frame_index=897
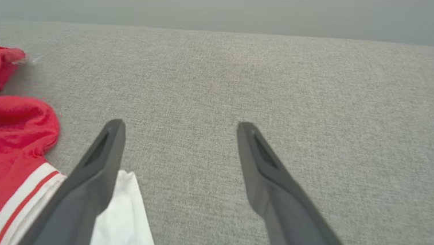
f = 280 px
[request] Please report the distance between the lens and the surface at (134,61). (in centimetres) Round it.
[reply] Approx. 29 cm.
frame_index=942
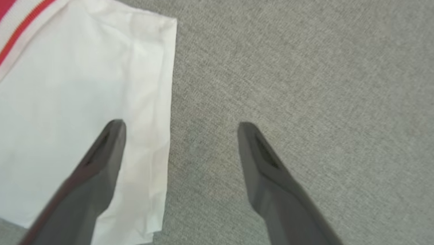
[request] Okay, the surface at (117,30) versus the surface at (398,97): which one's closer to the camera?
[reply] The surface at (117,30).
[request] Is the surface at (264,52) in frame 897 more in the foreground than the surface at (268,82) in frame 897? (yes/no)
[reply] No.
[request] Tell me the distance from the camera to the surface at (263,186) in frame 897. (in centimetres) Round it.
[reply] Approx. 9 cm.
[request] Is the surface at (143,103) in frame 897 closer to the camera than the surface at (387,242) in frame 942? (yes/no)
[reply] No.
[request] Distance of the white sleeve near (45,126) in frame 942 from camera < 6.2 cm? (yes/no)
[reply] No.
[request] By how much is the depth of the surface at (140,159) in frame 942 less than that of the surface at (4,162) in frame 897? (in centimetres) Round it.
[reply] 3 cm.
